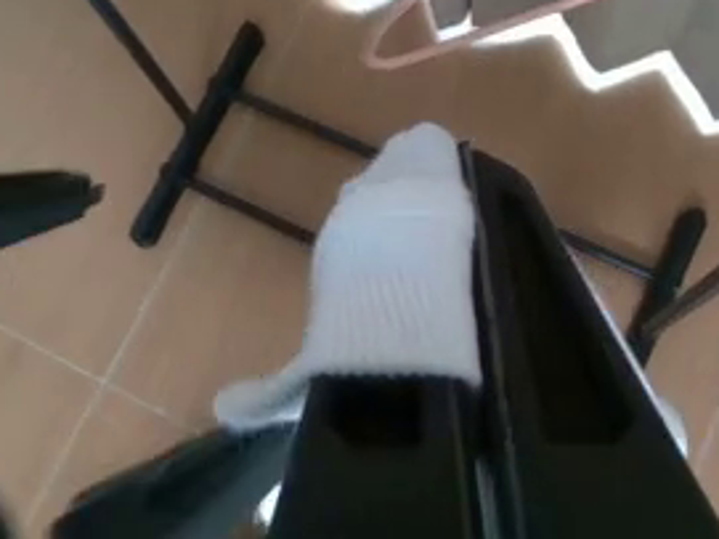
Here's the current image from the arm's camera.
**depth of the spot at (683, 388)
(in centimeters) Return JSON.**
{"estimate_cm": 122.2}

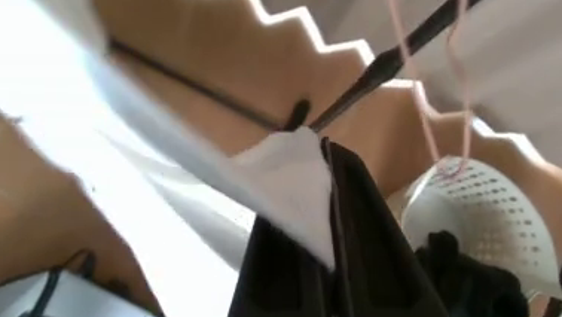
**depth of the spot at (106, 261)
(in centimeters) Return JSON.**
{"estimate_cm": 126.6}

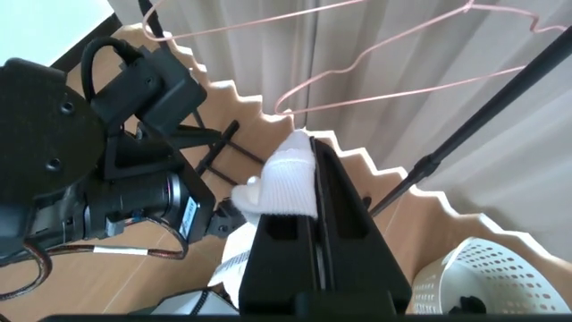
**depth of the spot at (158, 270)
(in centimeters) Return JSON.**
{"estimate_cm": 123.5}

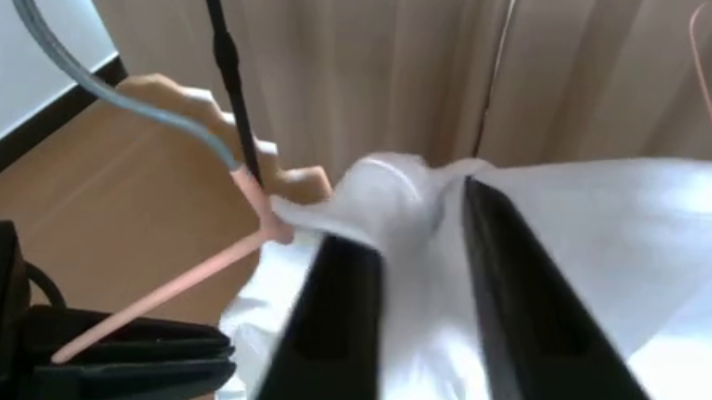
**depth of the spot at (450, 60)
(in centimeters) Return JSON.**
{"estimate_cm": 99.6}

